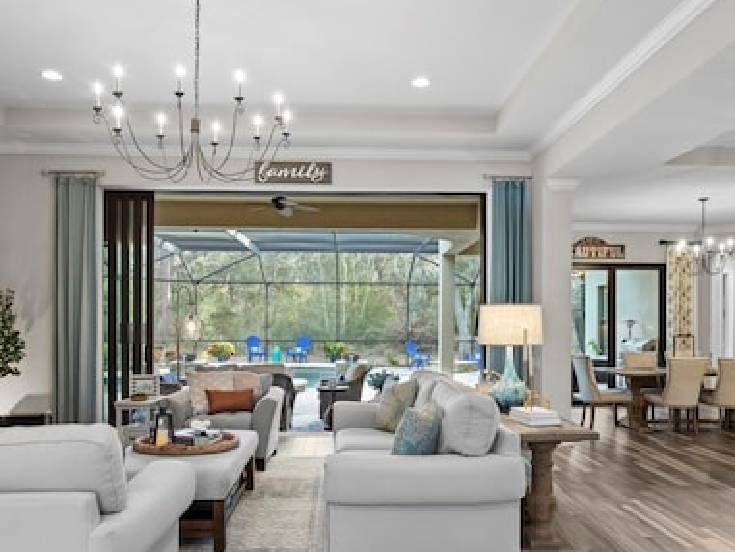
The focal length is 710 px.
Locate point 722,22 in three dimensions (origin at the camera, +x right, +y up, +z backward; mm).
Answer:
(1649, 1172, -3384)

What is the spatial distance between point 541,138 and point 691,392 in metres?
3.69

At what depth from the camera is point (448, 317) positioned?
11591 millimetres

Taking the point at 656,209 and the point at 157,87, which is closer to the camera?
the point at 157,87

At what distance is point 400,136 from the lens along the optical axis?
241 inches

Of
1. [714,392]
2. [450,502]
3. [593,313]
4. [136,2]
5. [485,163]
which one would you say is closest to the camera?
[450,502]

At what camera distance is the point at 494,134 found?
611cm

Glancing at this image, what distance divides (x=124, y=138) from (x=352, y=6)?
121 inches

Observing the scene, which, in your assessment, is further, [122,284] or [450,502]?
[122,284]

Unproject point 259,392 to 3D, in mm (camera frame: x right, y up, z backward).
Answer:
(-975, -1060, -6391)

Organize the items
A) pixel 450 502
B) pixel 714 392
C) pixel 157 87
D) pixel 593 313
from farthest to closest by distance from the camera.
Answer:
pixel 593 313, pixel 714 392, pixel 157 87, pixel 450 502

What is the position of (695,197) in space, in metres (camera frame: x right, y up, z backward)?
(3.82, 0.90, -8.35)

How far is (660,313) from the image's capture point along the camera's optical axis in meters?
10.9

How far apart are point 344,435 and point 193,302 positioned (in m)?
8.62

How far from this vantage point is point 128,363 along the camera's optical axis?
21.7ft

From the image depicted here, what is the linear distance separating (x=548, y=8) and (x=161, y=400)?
157 inches

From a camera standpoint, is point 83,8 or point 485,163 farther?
point 485,163

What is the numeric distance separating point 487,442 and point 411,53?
103 inches

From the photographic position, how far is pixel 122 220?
6760 mm

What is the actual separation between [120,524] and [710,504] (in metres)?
4.22

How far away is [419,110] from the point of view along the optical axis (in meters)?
5.98

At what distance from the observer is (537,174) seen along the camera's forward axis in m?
6.57

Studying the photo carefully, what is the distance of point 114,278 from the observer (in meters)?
6.69
